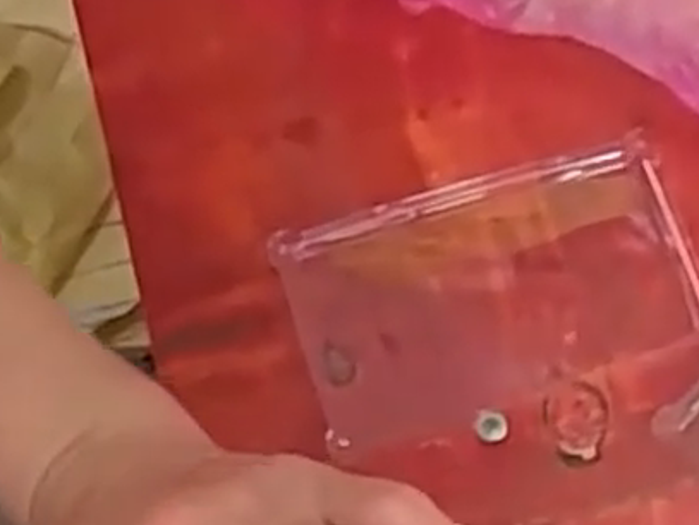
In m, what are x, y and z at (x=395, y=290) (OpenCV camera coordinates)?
(0.016, 0.010, 0.431)

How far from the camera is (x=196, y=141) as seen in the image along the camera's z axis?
445 mm

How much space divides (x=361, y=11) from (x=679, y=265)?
0.486 ft

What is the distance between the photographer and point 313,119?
17.65 inches

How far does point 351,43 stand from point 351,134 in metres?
0.035

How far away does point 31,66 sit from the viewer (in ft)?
3.251

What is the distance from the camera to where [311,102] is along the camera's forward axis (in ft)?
1.471

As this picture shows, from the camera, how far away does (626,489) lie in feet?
1.323

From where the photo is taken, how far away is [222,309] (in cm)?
42.4

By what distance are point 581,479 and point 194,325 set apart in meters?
0.142

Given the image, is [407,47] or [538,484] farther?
[407,47]

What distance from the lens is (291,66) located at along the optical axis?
45.1cm

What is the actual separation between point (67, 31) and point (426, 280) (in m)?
0.657

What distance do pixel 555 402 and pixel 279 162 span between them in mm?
130

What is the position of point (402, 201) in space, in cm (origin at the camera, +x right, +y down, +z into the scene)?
(1.9, -2.1, 42.9)

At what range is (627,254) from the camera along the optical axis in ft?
1.415

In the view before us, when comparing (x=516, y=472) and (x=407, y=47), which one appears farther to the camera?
(x=407, y=47)

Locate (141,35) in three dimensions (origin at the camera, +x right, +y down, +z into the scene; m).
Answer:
(-0.075, -0.082, 0.452)

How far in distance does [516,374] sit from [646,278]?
58 mm

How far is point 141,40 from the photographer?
452 mm
